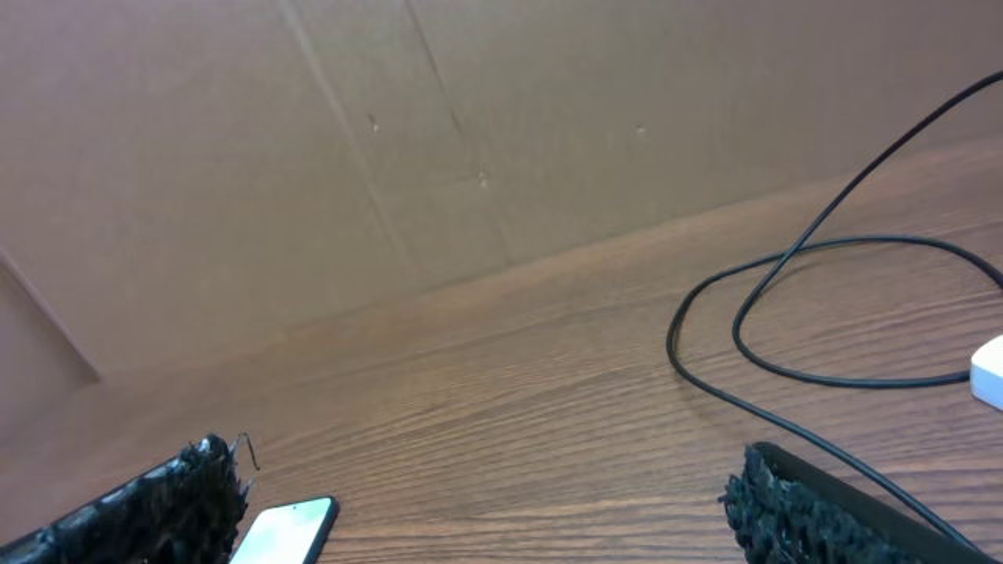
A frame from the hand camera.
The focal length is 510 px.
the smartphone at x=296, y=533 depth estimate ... 37cm
